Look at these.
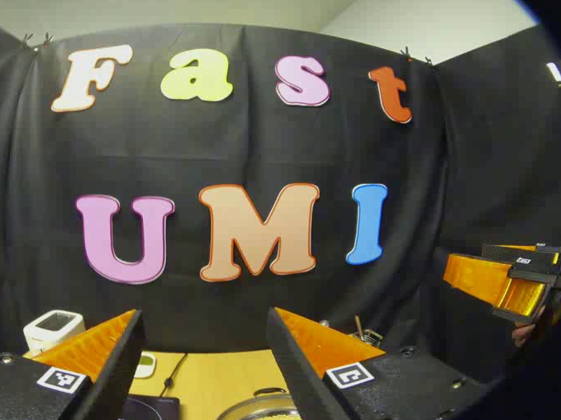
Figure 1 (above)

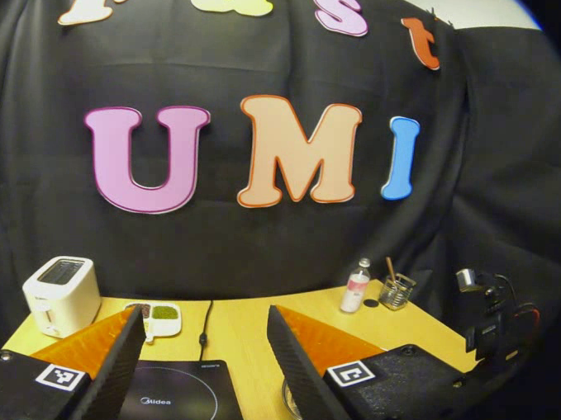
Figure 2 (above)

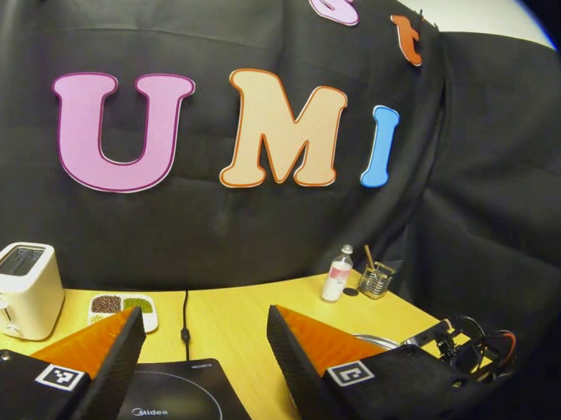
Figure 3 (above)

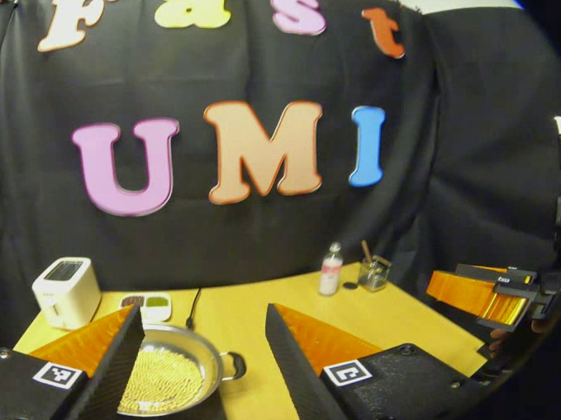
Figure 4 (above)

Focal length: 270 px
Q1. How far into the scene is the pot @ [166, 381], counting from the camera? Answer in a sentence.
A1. Relative to the camera, the pot @ [166, 381] sits at a depth of 0.355 metres.

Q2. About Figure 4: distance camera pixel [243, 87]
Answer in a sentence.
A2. The distance from the camera to pixel [243, 87] is 0.647 metres.

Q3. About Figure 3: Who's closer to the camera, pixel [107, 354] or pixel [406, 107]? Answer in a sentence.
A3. From the camera's viewpoint, the closer of pixel [107, 354] and pixel [406, 107] is pixel [107, 354].

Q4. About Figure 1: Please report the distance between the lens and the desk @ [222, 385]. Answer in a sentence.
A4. The desk @ [222, 385] sits 0.546 metres from the camera.

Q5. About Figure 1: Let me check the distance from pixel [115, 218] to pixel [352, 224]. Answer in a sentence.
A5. The distance separating pixel [115, 218] and pixel [352, 224] is roughly 0.706 metres.

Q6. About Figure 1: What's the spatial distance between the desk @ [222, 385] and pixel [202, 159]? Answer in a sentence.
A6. distance from the desk @ [222, 385] to pixel [202, 159] is roughly 0.709 metres

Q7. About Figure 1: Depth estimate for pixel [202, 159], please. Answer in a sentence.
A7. From where the picture was taken, pixel [202, 159] is about 0.680 metres away.

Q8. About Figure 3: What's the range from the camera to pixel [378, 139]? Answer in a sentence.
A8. From the lens, pixel [378, 139] is about 0.781 metres away.

